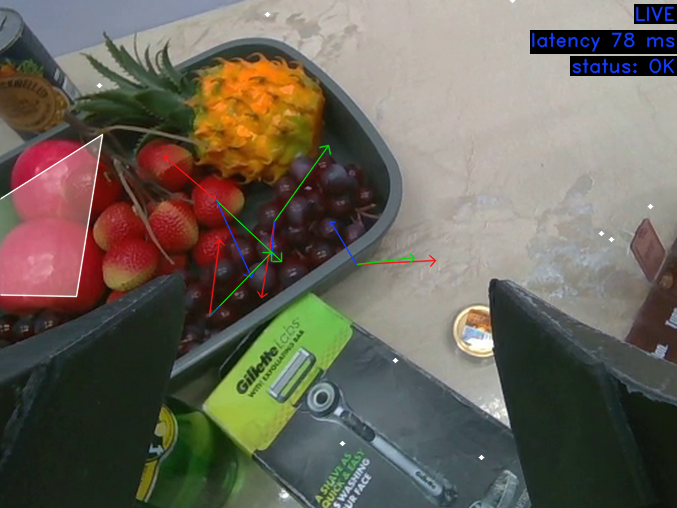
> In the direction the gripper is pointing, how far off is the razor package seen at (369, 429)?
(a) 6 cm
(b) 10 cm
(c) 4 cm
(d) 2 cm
(d)
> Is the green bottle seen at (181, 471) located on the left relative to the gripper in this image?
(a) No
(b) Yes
(b)
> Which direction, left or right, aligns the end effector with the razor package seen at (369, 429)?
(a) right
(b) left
(a)
